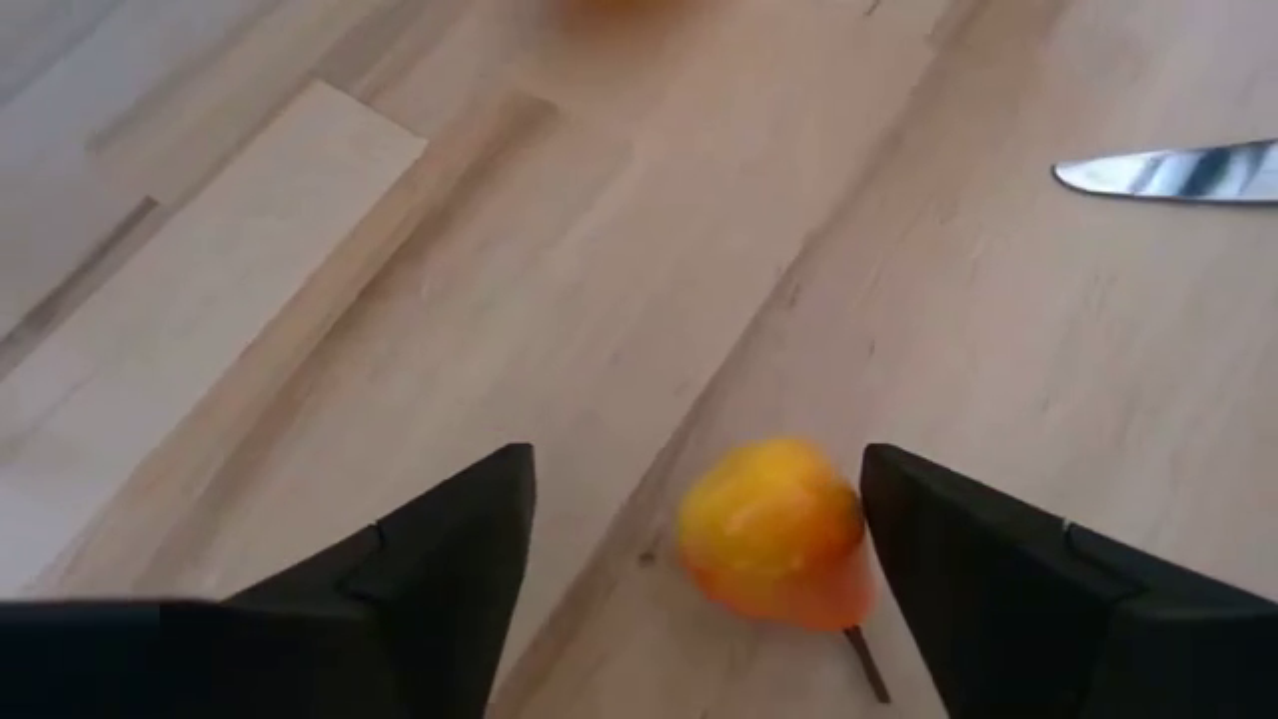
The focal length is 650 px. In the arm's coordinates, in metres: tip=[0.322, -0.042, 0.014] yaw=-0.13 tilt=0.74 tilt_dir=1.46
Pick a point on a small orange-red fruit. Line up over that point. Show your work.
Small orange-red fruit: at (777, 530)
Where the gripper would land: (704, 479)
Gap right in the picture ≈ 0.011 m
Gap up in the picture ≈ -0.009 m
Picture right, in the arm's axes = (cos(yaw), sin(yaw)) = (cos(-0.13), sin(-0.13)) = (0.992, -0.130)
Picture up, in the arm's axes = (-sin(yaw), cos(yaw)) = (0.130, 0.992)
Move = gap right · picture right + gap up · picture up = 0.011 · (0.992, -0.130) + (-0.009) · (0.130, 0.992) = (0.010, -0.010) m
Target = tip + move = (0.322, -0.042) + (0.010, -0.010) = (0.332, -0.052) m
Distance to move = √(0.010² + (-0.010)²) = 0.014 m
Lined up before moving (within 0.02 m)? 0.014 < 0.02, so yes
